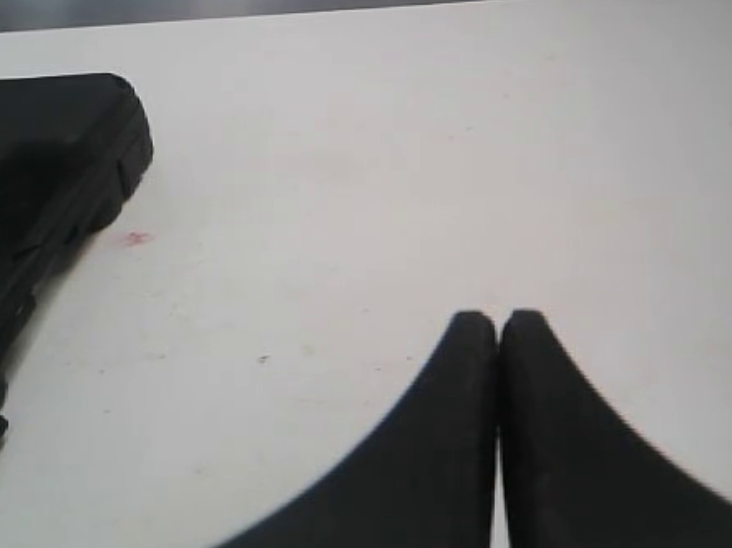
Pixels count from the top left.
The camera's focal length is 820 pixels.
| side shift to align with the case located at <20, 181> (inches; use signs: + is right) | -9 |
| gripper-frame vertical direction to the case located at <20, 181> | down |
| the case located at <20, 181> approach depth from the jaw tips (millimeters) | 294 |
